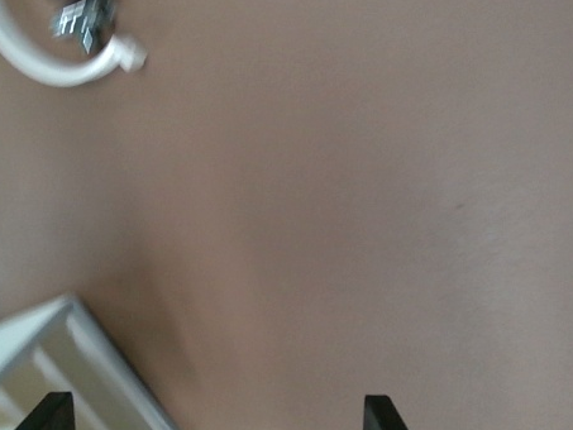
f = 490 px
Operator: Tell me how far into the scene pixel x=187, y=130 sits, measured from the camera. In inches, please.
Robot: 18.0in
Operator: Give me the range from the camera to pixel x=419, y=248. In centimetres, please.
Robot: 45.3cm
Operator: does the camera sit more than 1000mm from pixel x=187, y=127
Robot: no
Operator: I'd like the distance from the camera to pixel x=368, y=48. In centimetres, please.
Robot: 38.8cm
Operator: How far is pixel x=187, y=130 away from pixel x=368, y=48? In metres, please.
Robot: 0.177m
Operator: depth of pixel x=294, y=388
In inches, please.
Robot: 22.7in
